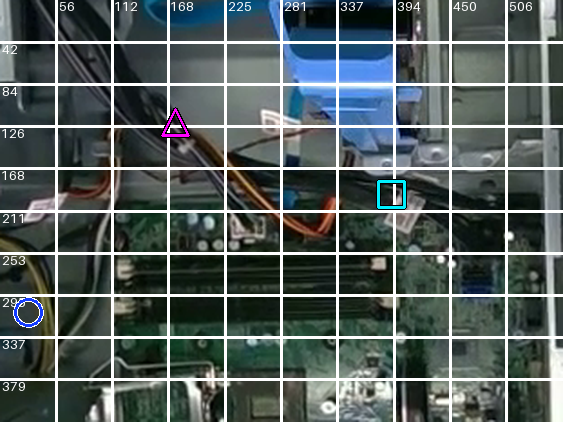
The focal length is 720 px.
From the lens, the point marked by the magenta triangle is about 0.362 m away.
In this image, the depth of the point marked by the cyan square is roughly 0.333 m.
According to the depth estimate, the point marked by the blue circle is 0.454 m from the camera.
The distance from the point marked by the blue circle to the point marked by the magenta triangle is 0.169 m.
